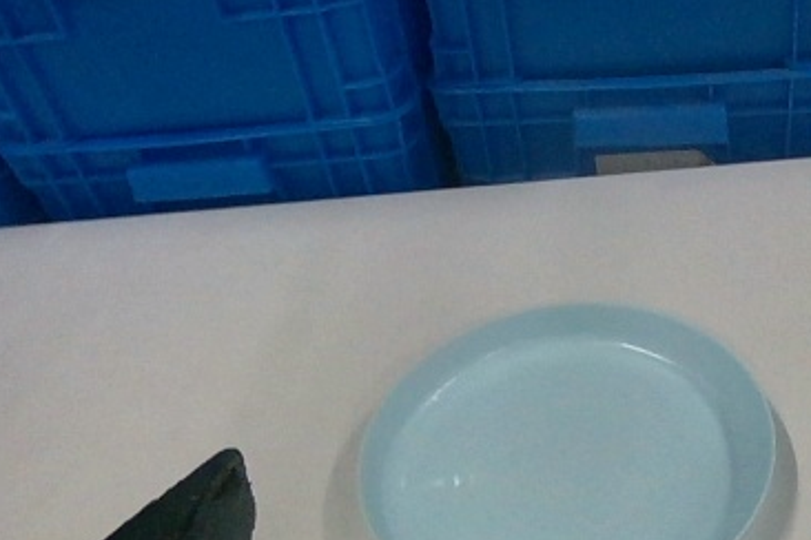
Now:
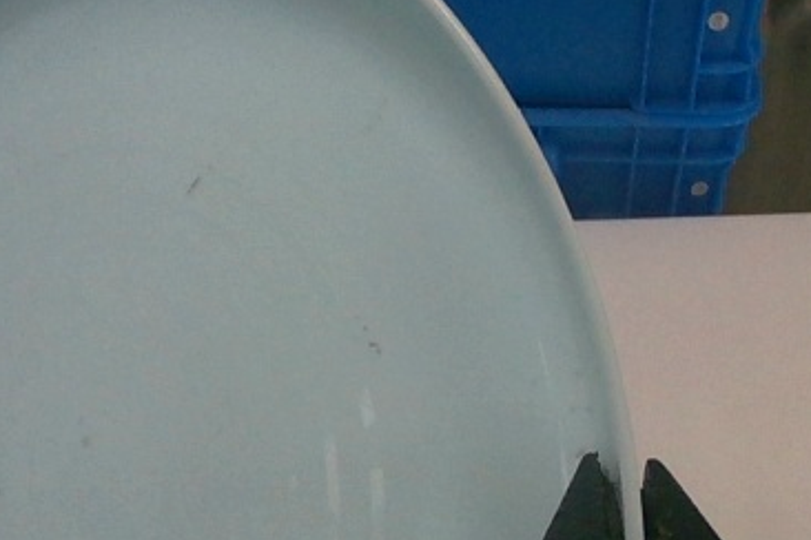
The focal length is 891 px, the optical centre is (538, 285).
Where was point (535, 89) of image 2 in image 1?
[707, 58]
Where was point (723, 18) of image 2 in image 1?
out of view
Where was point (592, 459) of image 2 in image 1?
on the gripper
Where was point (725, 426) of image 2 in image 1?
out of view
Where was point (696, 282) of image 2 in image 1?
out of view
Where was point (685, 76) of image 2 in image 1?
out of view
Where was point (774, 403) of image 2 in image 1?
out of view
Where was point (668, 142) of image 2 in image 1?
out of view
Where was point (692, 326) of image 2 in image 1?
out of view
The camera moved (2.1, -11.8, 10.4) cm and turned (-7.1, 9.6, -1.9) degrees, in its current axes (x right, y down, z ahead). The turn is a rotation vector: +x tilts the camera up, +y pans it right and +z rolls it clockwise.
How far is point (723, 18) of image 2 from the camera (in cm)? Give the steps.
Match in image 1: out of view, so can't triangulate
Depth by eye ≈ 44.3 cm
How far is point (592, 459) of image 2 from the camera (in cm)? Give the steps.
Match in image 1: it moves with the camera, so can't triangulate
Depth by eye ≈ 9.1 cm
